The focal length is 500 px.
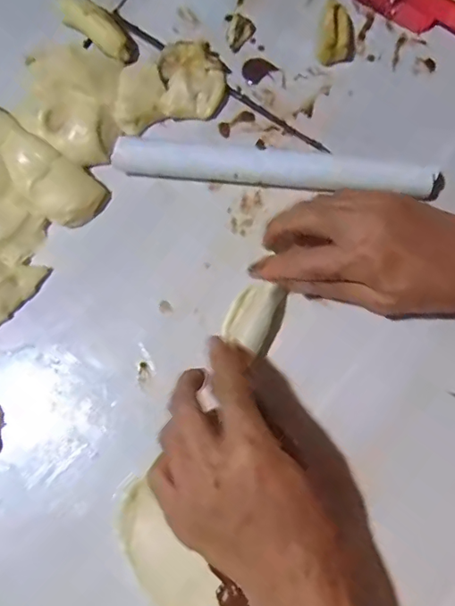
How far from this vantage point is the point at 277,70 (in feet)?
1.305

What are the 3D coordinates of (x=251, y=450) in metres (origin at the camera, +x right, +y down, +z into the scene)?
(0.013, 0.078, 0.264)

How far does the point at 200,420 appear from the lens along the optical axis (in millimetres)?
286

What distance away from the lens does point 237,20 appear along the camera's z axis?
398 mm

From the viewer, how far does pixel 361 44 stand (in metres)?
0.401

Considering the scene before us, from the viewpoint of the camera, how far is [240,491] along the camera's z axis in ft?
0.850

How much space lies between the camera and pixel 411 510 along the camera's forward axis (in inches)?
16.56

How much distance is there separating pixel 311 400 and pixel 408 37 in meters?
0.316

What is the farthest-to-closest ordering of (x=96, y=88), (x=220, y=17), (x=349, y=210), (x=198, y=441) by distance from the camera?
(x=220, y=17), (x=96, y=88), (x=349, y=210), (x=198, y=441)

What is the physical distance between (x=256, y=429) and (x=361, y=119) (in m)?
0.261

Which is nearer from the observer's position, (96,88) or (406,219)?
(406,219)

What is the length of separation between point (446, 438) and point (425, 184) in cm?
21.2

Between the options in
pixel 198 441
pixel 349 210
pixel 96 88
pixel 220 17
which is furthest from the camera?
pixel 220 17

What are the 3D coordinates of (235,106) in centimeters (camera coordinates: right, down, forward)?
(0.6, -15.6, 39.6)

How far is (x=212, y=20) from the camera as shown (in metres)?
0.412

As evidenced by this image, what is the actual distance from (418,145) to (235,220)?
0.504ft

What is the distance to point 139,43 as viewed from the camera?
41.2 centimetres

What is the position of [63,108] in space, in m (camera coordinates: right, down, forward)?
(-0.124, -0.147, 0.375)

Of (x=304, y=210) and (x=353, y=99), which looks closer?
(x=304, y=210)

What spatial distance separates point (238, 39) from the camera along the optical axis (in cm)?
40.0

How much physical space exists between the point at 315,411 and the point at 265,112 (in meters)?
0.262

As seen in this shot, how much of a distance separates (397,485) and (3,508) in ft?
1.028

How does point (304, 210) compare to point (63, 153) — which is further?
point (63, 153)
